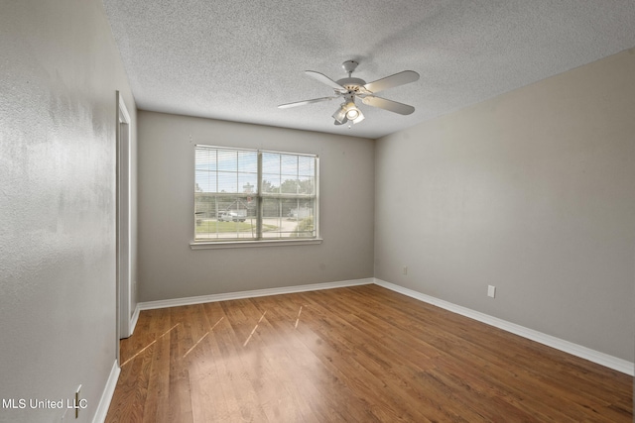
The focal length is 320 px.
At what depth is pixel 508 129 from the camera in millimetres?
3545

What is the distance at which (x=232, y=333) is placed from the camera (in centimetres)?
333

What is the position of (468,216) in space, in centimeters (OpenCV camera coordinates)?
(187, 6, 401)

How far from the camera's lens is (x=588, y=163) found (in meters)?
2.87

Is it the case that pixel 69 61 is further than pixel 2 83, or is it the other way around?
pixel 69 61

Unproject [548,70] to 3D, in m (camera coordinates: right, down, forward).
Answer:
(2.12, -1.30, 2.99)

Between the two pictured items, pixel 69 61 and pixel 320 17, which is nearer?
pixel 69 61

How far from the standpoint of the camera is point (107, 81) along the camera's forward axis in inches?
87.3

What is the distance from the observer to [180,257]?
14.3ft

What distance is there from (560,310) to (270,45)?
3.51 m

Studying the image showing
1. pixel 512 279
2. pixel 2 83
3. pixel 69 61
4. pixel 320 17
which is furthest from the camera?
pixel 512 279

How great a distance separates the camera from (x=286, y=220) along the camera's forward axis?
512 cm

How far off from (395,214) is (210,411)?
3.95 m

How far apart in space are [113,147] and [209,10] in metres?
1.18

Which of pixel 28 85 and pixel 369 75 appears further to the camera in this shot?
pixel 369 75

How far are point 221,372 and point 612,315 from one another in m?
3.22

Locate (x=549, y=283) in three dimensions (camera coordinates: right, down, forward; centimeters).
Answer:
(224, 70, 314)

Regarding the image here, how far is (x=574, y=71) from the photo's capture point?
2.95 meters

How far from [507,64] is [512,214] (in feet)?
4.98

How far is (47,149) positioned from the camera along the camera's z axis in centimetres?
111

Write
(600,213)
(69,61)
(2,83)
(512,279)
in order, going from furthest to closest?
(512,279), (600,213), (69,61), (2,83)

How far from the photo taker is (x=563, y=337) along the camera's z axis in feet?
9.91

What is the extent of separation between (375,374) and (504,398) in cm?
87
